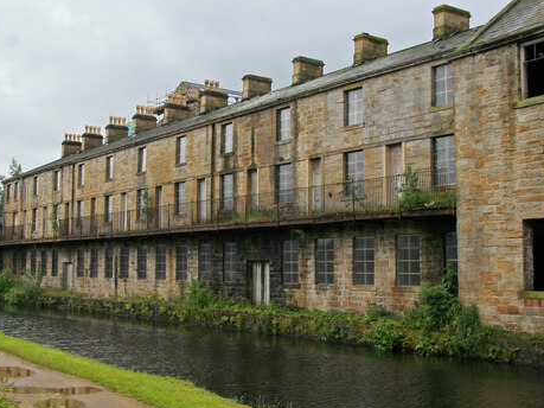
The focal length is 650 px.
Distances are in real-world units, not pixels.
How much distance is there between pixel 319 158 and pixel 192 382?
11172mm

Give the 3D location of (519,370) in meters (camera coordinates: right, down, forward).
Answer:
(5.00, 3.36, 13.43)

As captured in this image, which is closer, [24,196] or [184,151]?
[184,151]

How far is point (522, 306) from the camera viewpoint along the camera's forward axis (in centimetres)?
1435

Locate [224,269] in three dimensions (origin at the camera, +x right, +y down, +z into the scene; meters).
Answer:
(-1.82, 2.52, 25.05)

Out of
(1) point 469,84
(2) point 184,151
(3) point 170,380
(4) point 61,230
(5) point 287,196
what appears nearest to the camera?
(3) point 170,380

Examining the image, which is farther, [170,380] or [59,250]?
[59,250]

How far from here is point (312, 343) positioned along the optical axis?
18.2 m

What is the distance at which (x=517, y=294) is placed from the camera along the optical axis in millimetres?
14461

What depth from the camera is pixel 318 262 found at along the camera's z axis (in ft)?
68.8

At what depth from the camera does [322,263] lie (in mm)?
20814

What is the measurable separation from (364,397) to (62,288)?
93.7ft

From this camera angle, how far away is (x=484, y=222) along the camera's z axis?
603 inches

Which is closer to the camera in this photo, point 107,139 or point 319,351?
point 319,351

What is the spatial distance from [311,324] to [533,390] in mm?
8133

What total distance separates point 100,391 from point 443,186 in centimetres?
1149

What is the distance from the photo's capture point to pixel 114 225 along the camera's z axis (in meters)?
32.2

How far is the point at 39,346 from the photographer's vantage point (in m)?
14.4

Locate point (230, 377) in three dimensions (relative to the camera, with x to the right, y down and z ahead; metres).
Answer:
(-0.83, 3.44, 13.01)

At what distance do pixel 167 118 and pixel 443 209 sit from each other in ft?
68.9

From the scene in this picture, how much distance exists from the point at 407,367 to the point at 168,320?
1296 cm

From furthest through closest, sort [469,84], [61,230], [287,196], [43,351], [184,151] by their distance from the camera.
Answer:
[61,230] > [184,151] > [287,196] > [469,84] > [43,351]

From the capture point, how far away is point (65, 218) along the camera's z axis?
3643 cm
